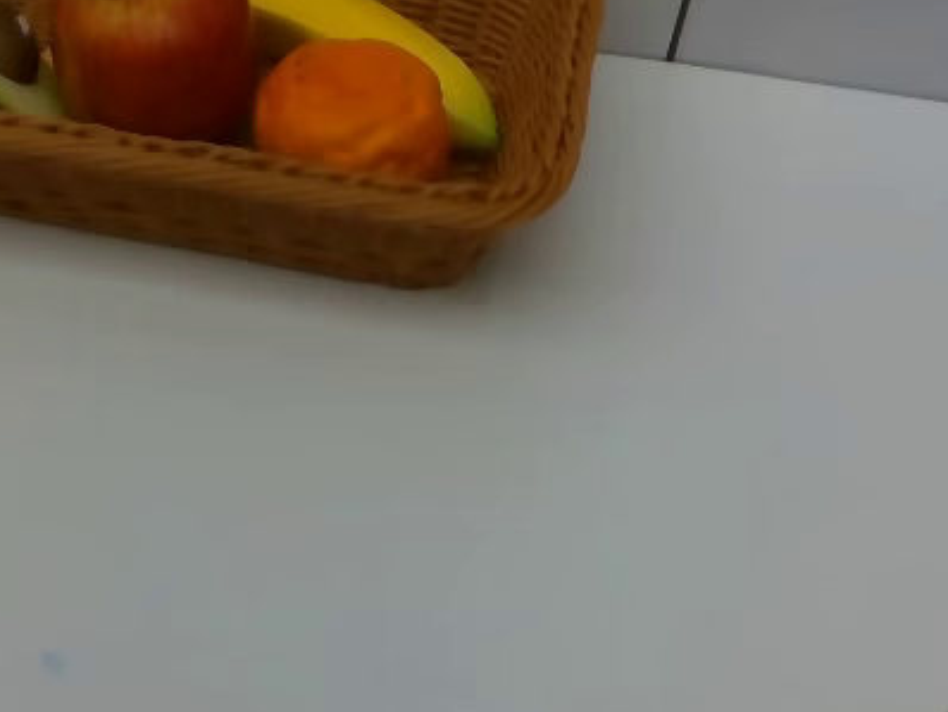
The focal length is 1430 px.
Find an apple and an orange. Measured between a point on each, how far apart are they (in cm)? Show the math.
Apple: at (151, 15), depth ~ 52.6 cm
Orange: at (353, 103), depth ~ 52.5 cm
Difference across the image ~ 8.0 cm
Depth difference = 52.6 - 52.5 = 0.1 cm
Straight-line distance = sqrt(difference across the image**2 + depth difference**2) = sqrt(8.0**2 + 0.1**2) = 8.0 cm
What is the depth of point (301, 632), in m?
0.45
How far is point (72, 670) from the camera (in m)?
0.44
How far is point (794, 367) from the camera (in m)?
0.54
